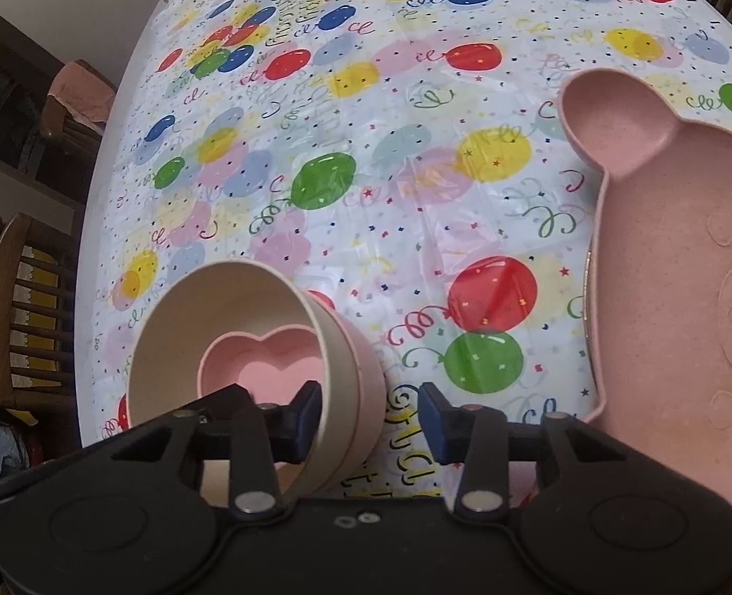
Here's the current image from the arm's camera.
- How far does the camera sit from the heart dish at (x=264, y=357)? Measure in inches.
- 7 inches
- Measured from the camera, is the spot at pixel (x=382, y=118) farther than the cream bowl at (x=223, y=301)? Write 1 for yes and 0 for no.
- 1
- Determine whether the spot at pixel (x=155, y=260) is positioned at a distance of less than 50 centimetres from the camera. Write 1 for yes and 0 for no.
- 1
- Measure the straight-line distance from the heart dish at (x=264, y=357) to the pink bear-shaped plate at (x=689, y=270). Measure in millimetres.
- 215 millimetres
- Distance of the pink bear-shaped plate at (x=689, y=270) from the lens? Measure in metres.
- 0.14 metres
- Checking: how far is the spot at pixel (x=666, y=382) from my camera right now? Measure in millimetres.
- 131 millimetres
